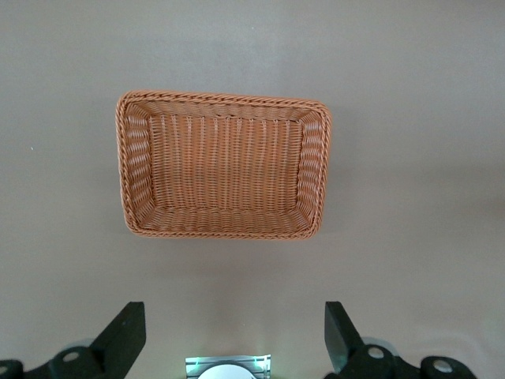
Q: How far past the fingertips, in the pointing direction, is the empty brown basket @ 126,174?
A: 34.1cm
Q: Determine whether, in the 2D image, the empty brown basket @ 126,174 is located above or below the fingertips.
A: above
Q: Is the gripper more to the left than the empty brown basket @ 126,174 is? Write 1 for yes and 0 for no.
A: 0
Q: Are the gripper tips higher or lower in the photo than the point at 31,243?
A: lower
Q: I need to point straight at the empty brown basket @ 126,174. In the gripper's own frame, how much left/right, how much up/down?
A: 20.0cm to the left, 6.3cm up
